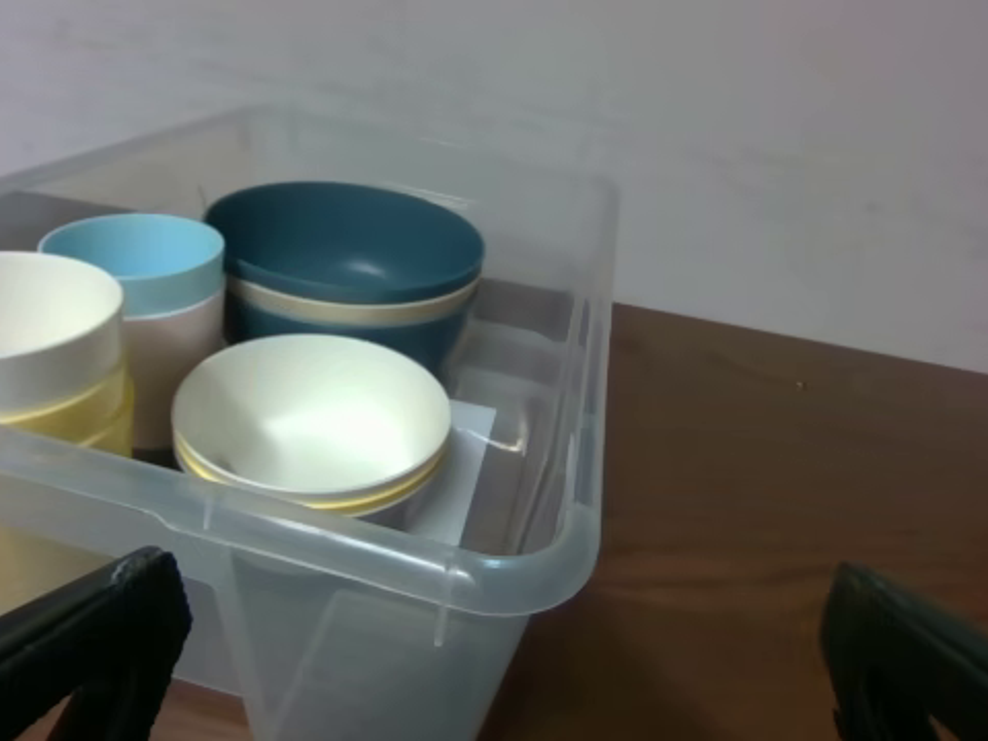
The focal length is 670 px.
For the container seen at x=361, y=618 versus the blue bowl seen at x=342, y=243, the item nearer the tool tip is the container.
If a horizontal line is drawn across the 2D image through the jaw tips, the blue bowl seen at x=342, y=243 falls above it.
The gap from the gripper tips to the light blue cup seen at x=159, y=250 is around 30.3 centimetres.
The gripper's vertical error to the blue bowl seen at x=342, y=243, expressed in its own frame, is 4.4 centimetres down.
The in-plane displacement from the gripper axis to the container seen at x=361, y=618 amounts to 3.7 centimetres left and 6.8 centimetres down.
